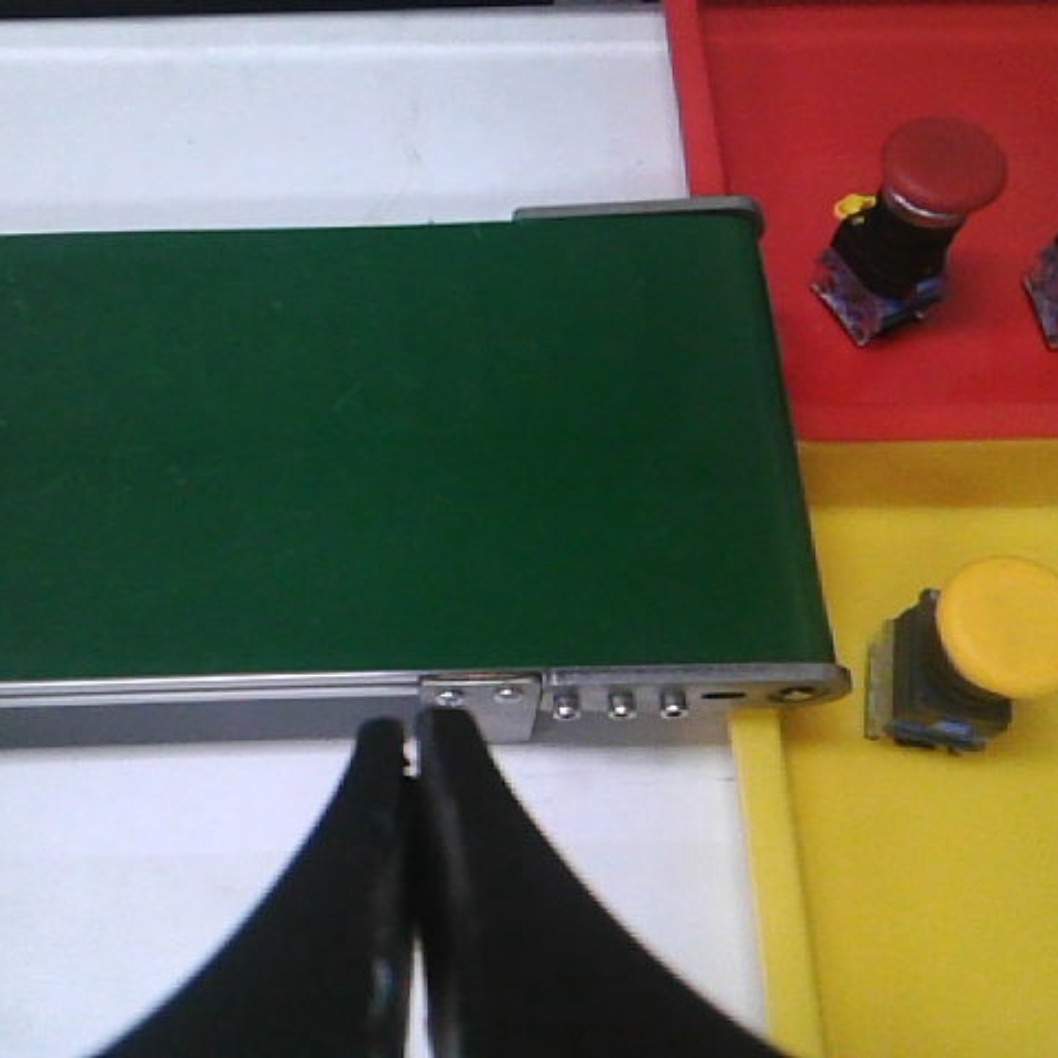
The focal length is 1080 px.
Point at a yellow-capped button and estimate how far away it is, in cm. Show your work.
Pixel: (990, 649)
Edge pixels: (1016, 556), (1016, 699)
Size in pixels = 699 − 556 = 143 px
Physical size ≈ 3.8 cm
Distance from the camera = focal length × physical size ÷ size in pixels = 1080 × 3.8 ÷ 143 = 28.7 cm
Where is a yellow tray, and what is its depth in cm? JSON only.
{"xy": [946, 884], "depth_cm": 32.2}
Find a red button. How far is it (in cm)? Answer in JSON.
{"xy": [913, 210], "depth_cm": 34.4}
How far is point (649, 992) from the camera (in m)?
0.066
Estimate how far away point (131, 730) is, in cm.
32.8
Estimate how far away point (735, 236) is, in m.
0.344
